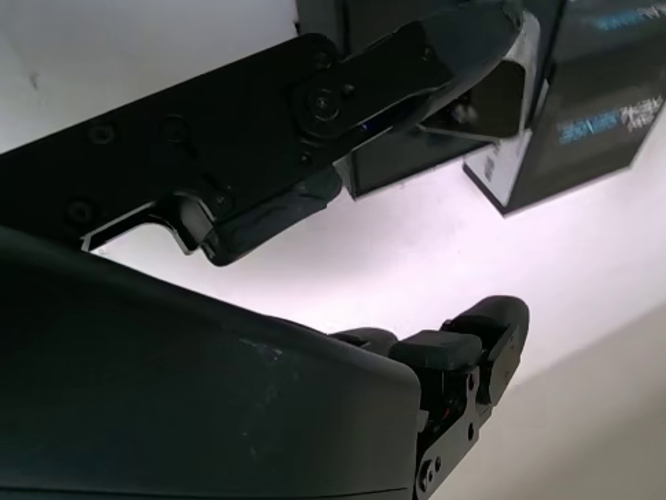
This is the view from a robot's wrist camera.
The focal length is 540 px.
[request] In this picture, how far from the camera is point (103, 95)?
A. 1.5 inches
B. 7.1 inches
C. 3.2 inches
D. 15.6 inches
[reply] B.
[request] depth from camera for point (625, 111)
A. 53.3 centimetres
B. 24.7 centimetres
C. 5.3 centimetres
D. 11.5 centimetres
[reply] B.
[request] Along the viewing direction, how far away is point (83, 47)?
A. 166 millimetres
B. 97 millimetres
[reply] A.
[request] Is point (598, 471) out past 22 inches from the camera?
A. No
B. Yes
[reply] B.
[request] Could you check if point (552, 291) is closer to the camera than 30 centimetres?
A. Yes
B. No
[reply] B.
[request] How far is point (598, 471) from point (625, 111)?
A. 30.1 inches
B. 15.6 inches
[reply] A.
